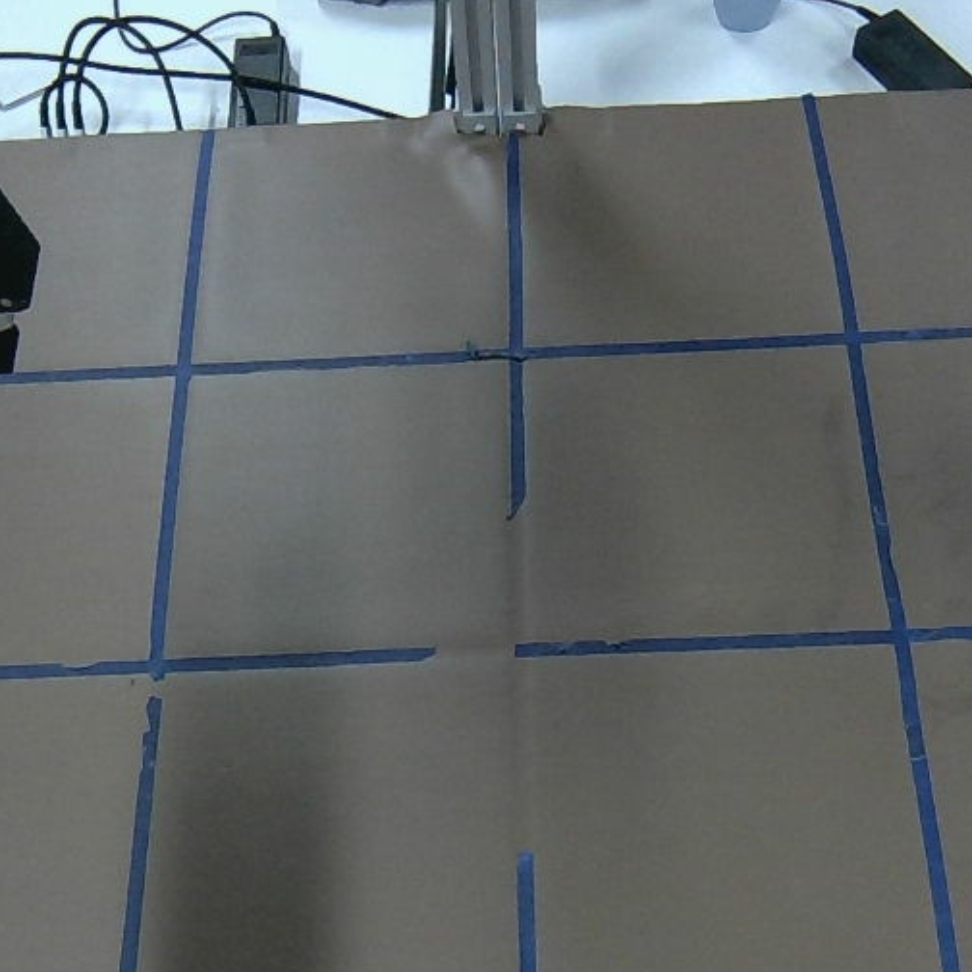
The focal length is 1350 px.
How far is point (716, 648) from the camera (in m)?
0.87
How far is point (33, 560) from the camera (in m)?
0.94
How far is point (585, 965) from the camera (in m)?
0.80
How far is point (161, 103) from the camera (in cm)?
120.1
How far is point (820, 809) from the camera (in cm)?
82.8
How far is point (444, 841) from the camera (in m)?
0.83
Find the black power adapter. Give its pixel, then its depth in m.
(888, 45), 1.172 m
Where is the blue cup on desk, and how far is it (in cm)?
(741, 4), 118.4 cm
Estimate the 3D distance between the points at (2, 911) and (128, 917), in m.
0.08
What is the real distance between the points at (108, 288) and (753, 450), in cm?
50.5
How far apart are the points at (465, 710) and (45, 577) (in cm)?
31.3
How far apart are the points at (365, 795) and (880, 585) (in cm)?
36.5
